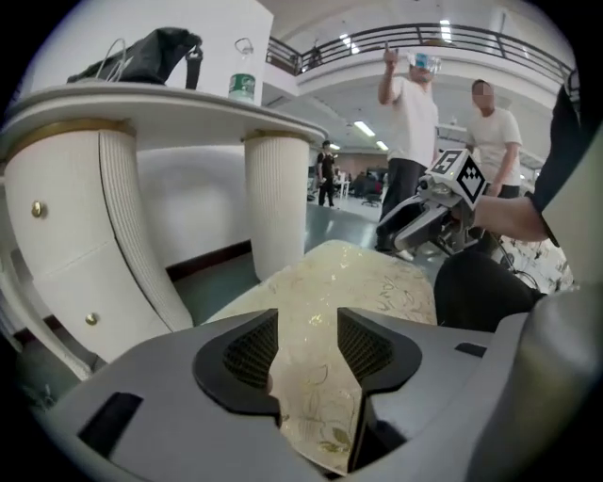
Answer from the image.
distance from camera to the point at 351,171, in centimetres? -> 595.8
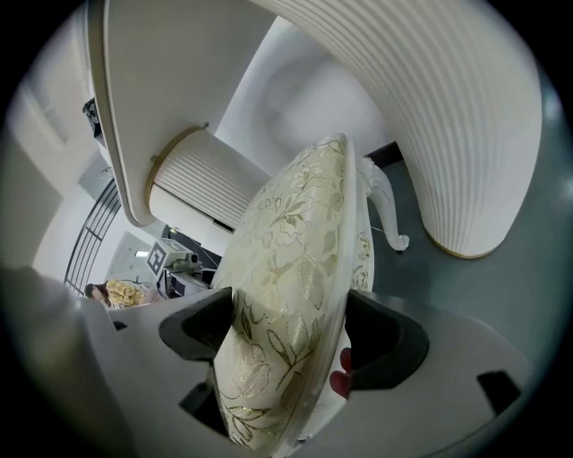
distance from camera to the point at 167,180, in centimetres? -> 31.2
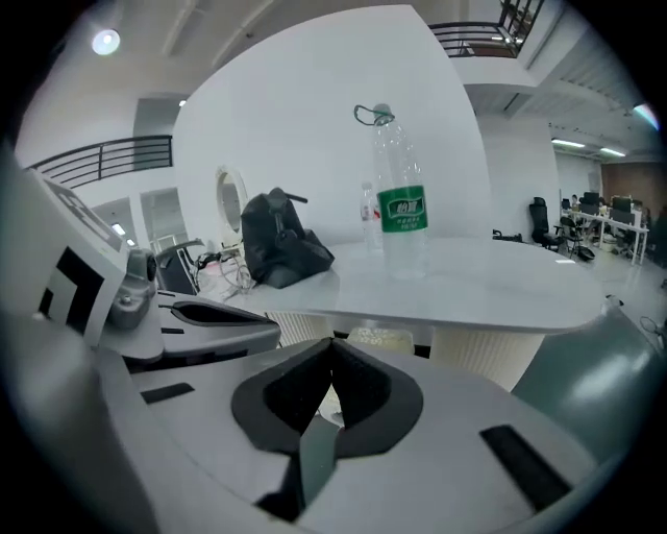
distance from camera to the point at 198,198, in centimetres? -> 157.5
